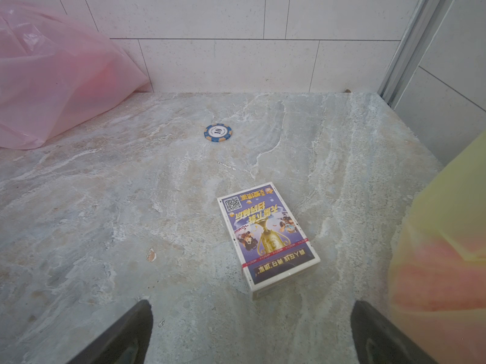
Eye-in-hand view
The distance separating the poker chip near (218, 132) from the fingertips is 25.5 centimeters.
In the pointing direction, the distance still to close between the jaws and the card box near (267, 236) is 7.8 centimeters.
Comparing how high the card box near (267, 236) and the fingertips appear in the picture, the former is higher.
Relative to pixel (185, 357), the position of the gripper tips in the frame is higher.
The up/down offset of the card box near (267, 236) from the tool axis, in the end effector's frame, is 2.3 centimeters down.
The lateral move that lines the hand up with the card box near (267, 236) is 1.2 centimeters to the right.
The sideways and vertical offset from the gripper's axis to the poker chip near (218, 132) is 5.2 centimeters to the left and 2.5 centimeters up.
